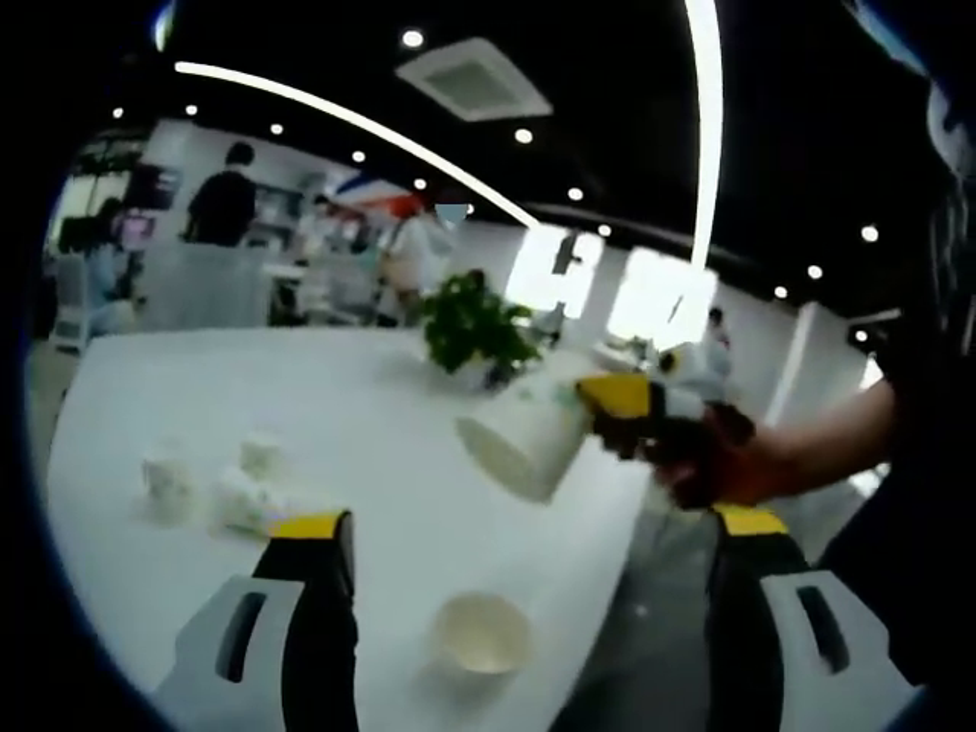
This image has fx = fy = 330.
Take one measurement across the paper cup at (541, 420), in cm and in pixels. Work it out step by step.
Actual size ≈ 5.8 cm
Edges: (514, 381), (571, 462)
Apparent size = √((571 − 514)² + (462 − 381)²) = 99 px
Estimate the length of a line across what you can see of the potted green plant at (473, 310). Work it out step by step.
Actual size ≈ 33.0 cm
Edges: (466, 273), (488, 379)
Apparent size = √((488 − 466)² + (379 − 273)²) = 108 px
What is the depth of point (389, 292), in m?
1.501
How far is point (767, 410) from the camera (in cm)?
383.7
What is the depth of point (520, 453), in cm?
16.3
